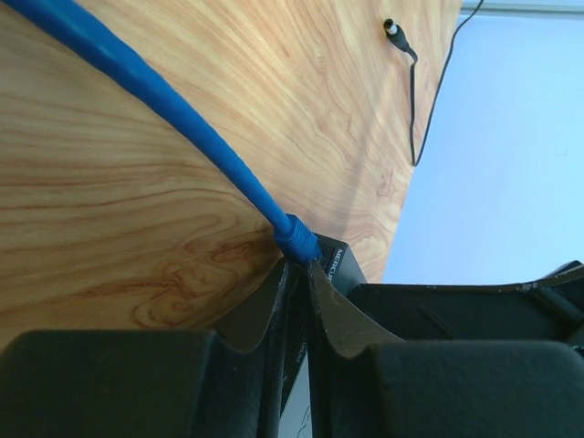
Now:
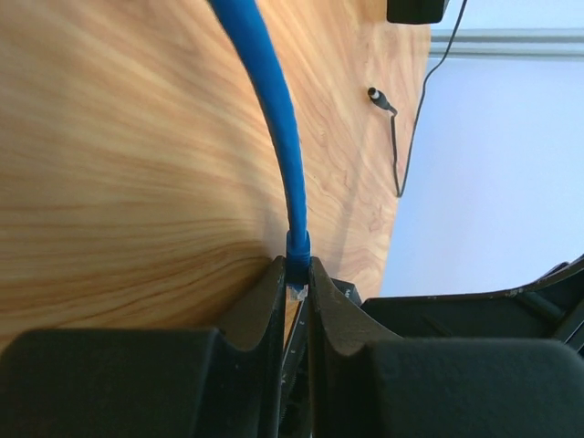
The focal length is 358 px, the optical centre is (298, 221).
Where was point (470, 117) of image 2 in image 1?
[500, 83]
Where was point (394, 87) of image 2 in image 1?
[417, 32]
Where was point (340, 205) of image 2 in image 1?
[341, 156]
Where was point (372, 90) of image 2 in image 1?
[389, 23]
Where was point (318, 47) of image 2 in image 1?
out of view
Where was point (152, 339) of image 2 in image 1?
on the gripper
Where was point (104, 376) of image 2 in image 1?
on the gripper
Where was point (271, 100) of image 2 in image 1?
moved
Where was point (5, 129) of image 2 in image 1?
out of view
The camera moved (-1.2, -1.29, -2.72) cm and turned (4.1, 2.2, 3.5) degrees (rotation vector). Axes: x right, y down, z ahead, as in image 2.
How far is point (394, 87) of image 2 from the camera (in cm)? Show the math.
Same point in image 1: (417, 32)
Lens distortion: small
Without the rotation = (417, 32) rotated by (-4.1, -2.2, -3.5) degrees = (388, 59)
Parallax in y = 59 − 87 = -28 px
Pixels from centre = 59 − 221 = -162 px
Depth = (focal length × move down − pixels from centre × move ahead) / parallax = (358 × (-1.29) − (-162) × (-2.72)) / (-28) = (-461.82 − 440.64) / (-28) = -902.46 / (-28) = 32.2 cm
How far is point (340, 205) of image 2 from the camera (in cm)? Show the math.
Same point in image 1: (341, 156)
Lens distortion: small
Without the rotation = (341, 156) rotated by (-4.1, -2.2, -3.5) degrees = (324, 180)
Parallax in y = 180 − 205 = -25 px
Pixels from centre = 180 − 221 = -41 px
Depth = (focal length × move down − pixels from centre × move ahead) / parallax = (358 × (-1.29) − (-41) × (-2.72)) / (-25) = (-461.82 − 111.52) / (-25) = -573.34 / (-25) = 22.9 cm
